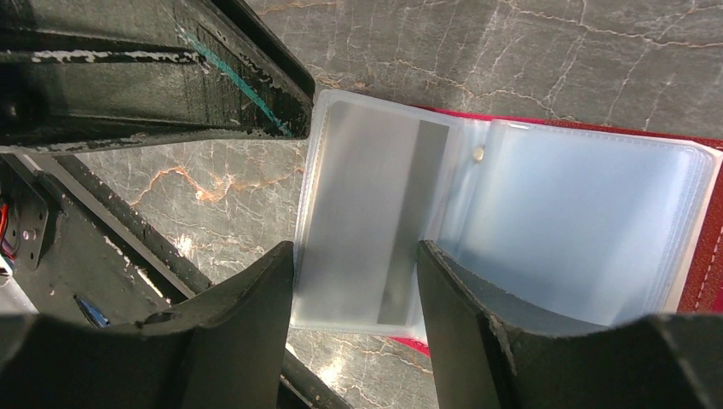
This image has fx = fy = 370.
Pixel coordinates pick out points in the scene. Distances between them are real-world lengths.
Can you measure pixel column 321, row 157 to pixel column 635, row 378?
11.2 centimetres.

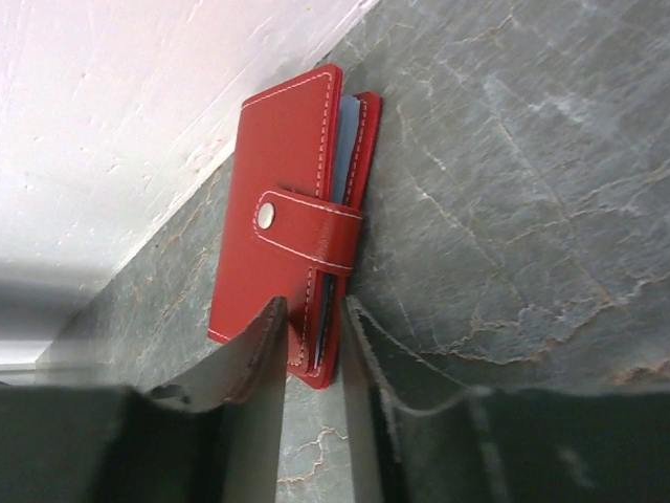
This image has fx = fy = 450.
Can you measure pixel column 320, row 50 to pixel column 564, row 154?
11.3 centimetres.

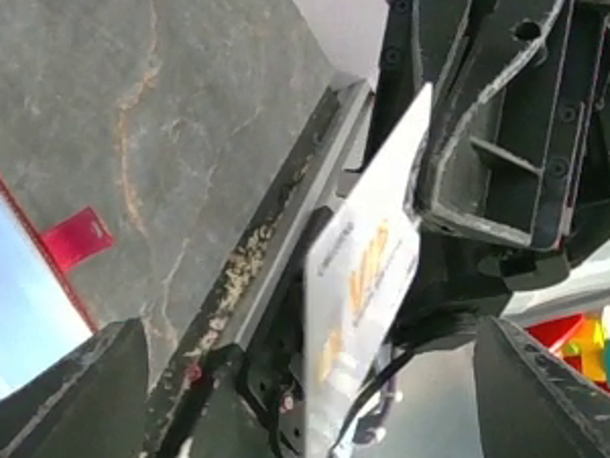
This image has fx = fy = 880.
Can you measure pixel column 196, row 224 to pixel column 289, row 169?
13.6 centimetres.

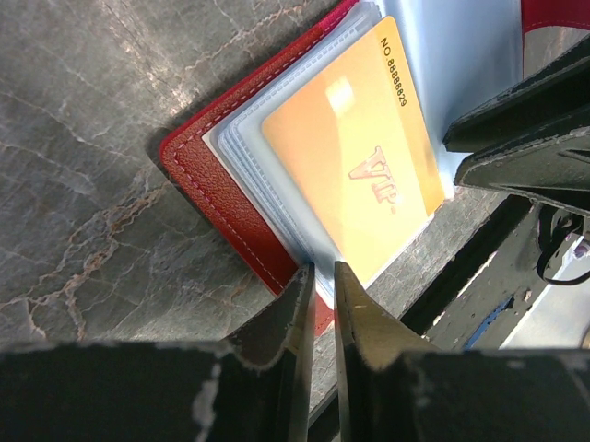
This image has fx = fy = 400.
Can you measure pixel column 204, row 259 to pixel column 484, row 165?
10.1 centimetres.

